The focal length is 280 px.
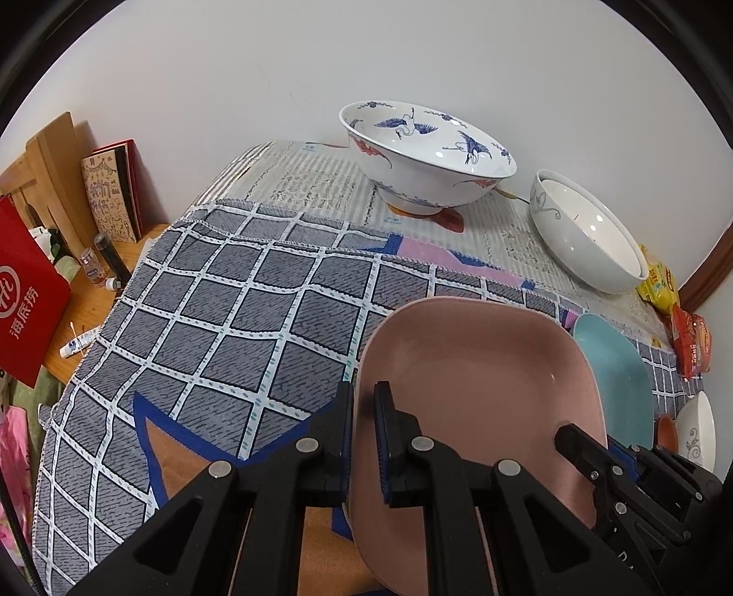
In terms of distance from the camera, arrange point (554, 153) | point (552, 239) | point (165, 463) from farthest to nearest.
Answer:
point (554, 153) → point (552, 239) → point (165, 463)

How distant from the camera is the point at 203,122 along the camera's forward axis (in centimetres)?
30.5

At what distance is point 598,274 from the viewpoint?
0.217 m

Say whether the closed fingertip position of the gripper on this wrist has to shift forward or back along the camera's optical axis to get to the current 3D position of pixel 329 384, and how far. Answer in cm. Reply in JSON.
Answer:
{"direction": "forward", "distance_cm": 2.2}

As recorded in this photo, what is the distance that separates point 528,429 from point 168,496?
0.660ft

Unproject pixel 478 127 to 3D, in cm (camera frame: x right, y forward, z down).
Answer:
(15.4, 28.4, -25.1)

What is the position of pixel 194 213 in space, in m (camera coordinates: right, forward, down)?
(-0.153, 0.214, -0.097)

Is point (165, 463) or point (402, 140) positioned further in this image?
point (402, 140)

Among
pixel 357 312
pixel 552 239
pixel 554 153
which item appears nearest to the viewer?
pixel 357 312

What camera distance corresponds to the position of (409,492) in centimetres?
6.6

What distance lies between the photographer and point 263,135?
12.97 inches

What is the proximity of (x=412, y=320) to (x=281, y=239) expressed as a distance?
13.3 cm

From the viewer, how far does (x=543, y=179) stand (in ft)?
0.917

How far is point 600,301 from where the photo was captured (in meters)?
0.247

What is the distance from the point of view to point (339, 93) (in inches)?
10.86

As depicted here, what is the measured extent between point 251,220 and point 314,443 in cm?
21.1

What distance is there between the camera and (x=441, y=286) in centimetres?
20.2

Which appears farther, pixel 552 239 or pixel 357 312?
pixel 552 239

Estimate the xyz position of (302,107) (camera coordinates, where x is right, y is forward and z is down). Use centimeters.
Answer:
(-8.0, 29.5, -28.3)

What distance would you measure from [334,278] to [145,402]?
5.71 inches

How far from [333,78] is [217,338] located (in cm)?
33.6

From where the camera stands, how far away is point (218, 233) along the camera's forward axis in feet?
0.696

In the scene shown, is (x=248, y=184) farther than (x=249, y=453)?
Yes

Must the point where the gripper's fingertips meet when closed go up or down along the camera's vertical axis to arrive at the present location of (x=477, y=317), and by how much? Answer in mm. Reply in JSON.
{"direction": "up", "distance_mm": 36}

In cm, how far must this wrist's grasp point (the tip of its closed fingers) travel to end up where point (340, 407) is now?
3.2

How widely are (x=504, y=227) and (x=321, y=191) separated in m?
0.211

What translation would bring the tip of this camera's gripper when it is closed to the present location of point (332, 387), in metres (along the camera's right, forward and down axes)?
(-0.016, 0.022, 0.003)
